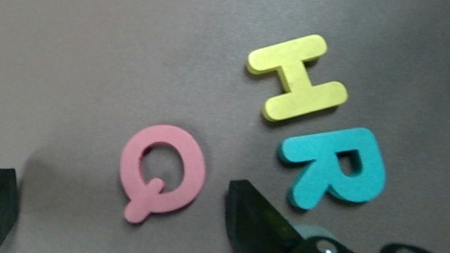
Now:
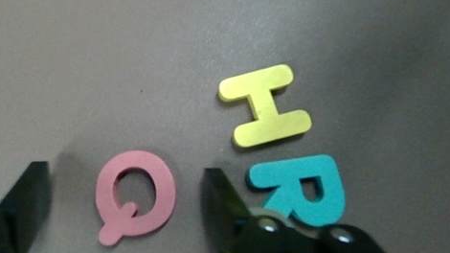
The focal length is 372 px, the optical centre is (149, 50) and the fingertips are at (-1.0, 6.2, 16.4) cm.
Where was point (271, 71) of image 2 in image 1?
[303, 41]
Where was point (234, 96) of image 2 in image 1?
[264, 67]
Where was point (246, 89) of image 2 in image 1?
[277, 60]
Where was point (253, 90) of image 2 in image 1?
[284, 61]
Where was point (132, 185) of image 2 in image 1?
[158, 160]
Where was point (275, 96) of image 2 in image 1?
[307, 67]
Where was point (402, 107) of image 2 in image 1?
[443, 79]
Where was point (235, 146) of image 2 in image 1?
[265, 119]
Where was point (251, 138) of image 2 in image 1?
[283, 111]
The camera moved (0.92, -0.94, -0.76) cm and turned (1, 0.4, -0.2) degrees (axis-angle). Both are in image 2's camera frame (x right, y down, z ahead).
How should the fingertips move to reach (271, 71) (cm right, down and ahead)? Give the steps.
In image 1: (303, 41)
Lens distortion: small
Corrected for the turn = (303, 41) rotated by (-1, -0.4, 0.2) degrees = (300, 48)
Disparity in x = 300 - 271 = 29 px
Pixels from centre = 300 - 149 = 151 px
Depth = (focal length * move right - pixels from centre * move ahead) / disparity = (372 * 0.92 - 151 * (-0.76)) / 29 = (342.24 - (-114.76)) / 29 = 457 / 29 = 15.8 cm
Right of the camera = (x - centre x) * depth / focal length = (271 - 149) * 15.8 / 372 = 5.2 cm
Down from the camera = (y - centre y) * depth / focal length = (71 - 50) * 15.8 / 372 = 0.9 cm
From the fingertips = (right, down, depth) - fingertips = (5.2, 0.9, 15.8) - (-1.0, 6.2, 16.4) = (6.2, -5.3, -0.6) cm
Between the fingers? no
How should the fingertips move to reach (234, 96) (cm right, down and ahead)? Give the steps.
In image 1: (264, 67)
Lens distortion: small
Corrected for the turn = (264, 67) rotated by (-1, -0.4, 0.2) degrees = (261, 74)
Disparity in x = 261 - 234 = 27 px
Pixels from centre = 261 - 149 = 112 px
Depth = (focal length * move right - pixels from centre * move ahead) / disparity = (372 * 0.92 - 112 * (-0.76)) / 27 = (342.24 - (-85.12)) / 27 = 427.36 / 27 = 15.8 cm
Right of the camera = (x - centre x) * depth / focal length = (234 - 149) * 15.8 / 372 = 3.6 cm
Down from the camera = (y - centre y) * depth / focal length = (96 - 50) * 15.8 / 372 = 2.0 cm
From the fingertips = (right, down, depth) - fingertips = (3.6, 2.0, 15.8) - (-1.0, 6.2, 16.4) = (4.6, -4.2, -0.6) cm
Between the fingers? no
